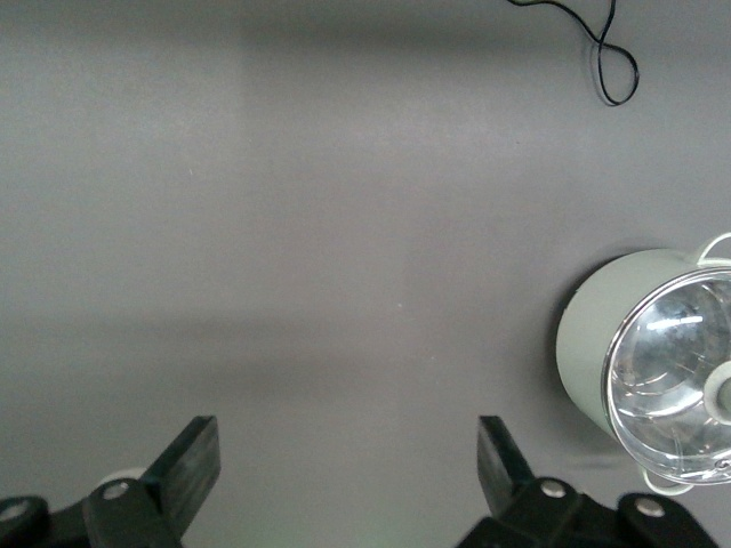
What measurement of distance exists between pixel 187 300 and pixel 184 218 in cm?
10.4

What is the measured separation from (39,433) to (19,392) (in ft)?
0.199

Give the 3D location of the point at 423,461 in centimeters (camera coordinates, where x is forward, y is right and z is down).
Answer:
(61.5, 7.6, 26.0)

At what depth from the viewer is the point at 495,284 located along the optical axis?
57.9cm

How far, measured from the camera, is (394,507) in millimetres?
624

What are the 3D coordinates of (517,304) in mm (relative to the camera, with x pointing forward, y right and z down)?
(584, 198, 38)

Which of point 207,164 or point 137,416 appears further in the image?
point 137,416

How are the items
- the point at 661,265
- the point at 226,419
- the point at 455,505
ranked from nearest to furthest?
the point at 661,265 < the point at 226,419 < the point at 455,505

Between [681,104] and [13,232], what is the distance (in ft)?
2.780

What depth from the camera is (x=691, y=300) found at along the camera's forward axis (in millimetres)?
529

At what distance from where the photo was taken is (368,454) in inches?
23.96

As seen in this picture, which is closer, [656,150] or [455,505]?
[656,150]

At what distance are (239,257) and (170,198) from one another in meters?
0.109

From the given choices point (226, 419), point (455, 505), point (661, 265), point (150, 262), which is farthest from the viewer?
point (455, 505)

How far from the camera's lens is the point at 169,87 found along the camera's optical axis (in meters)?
0.519

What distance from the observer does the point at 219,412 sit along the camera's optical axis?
587 mm

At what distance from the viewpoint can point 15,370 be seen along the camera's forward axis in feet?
1.853

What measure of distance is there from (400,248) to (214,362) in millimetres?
284

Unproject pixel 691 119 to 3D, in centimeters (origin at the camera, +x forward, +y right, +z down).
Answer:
(55.6, 41.1, -19.9)

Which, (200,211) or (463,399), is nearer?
(200,211)

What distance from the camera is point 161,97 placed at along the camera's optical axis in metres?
0.520

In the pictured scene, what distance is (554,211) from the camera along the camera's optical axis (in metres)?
0.567

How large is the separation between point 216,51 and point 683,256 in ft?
1.956
